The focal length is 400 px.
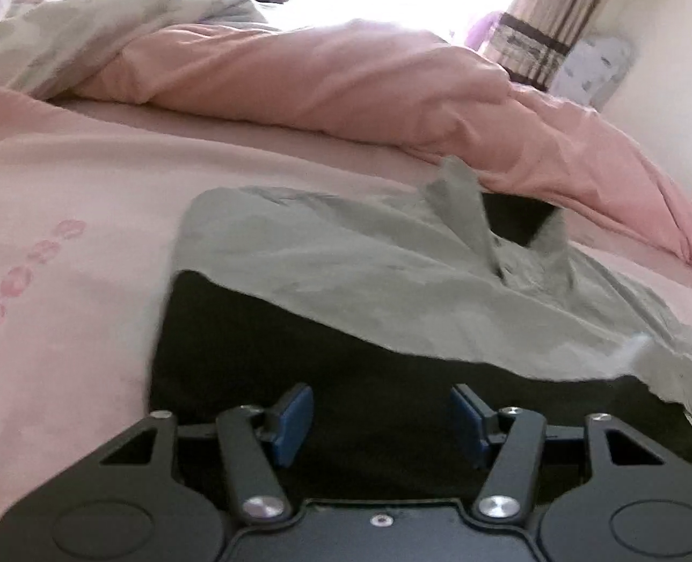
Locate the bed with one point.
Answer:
[41,202]

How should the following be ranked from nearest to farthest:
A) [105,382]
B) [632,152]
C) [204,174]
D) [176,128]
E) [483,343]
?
[105,382] → [483,343] → [204,174] → [176,128] → [632,152]

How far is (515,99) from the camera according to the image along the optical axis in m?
0.623

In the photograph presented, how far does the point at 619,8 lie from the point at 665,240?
211.1cm

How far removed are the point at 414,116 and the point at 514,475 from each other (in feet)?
1.686

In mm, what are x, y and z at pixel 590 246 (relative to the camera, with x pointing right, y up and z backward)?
(351, 52, -492)

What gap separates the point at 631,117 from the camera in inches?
62.73

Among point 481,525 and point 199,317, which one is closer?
point 481,525

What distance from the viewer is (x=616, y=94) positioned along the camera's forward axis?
5.568 ft

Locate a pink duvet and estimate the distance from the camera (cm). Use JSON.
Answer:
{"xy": [351, 85], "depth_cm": 45.4}

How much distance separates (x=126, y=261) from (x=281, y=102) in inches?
12.03

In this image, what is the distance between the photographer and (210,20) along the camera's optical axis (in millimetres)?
483

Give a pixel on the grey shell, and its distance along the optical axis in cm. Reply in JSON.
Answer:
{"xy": [373, 288], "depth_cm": 24.9}

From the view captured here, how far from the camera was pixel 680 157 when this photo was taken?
1.288 m

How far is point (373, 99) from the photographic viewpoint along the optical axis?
1.555 ft

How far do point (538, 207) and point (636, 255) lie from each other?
300 millimetres

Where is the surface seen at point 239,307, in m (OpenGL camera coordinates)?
(-0.054, -0.013, -0.196)

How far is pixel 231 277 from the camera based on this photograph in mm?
216

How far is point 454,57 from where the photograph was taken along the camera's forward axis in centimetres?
49.9

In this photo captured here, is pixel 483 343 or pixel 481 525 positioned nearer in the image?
pixel 481 525
